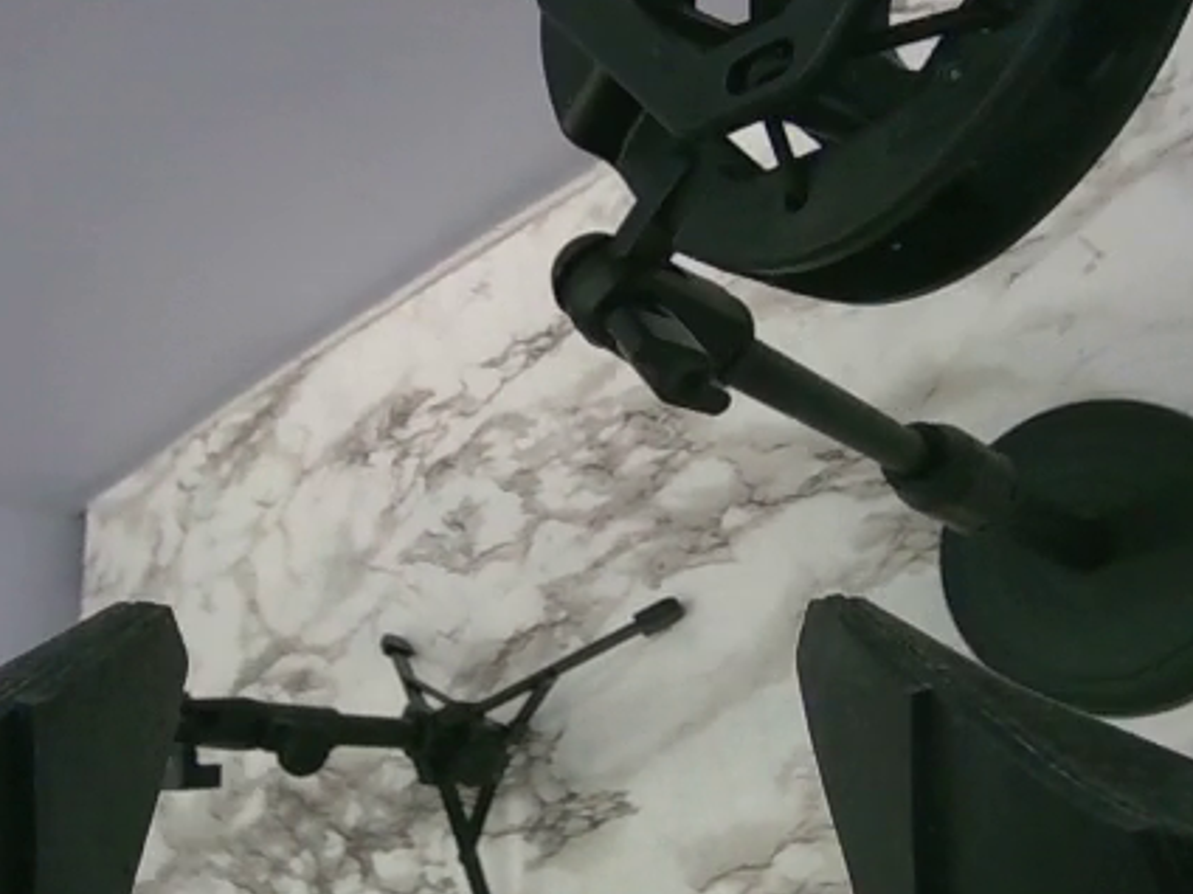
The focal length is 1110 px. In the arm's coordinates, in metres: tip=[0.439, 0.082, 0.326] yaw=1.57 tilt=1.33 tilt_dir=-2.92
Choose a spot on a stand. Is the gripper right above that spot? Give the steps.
Stand: at (454, 740)
Spot straight below the gripper: (1151, 782)
Offset right in the image ≈ -0.266 m
Offset up in the image ≈ 0.037 m
Image right, in the arm's axes = (cos(yaw), sin(yaw)) = (cos(1.57), sin(1.57)) = (0.001, 1.000)
Image up, in the arm's axes = (-sin(yaw), cos(yaw)) = (-1.000, 0.001)
Move = offset right * image right + offset up * image up = -0.266 * (0.001, 1.000) + 0.037 * (-1.000, 0.001) = (-0.037, -0.266) m
New position = tip + move = (0.439, 0.082) + (-0.037, -0.266) = (0.402, -0.184) m
Length of the move = sqrt((-0.037)^2 + (-0.266)^2) = 0.269 m
Lined up (within 0.02 m)? 0.269 >= 0.02, so no
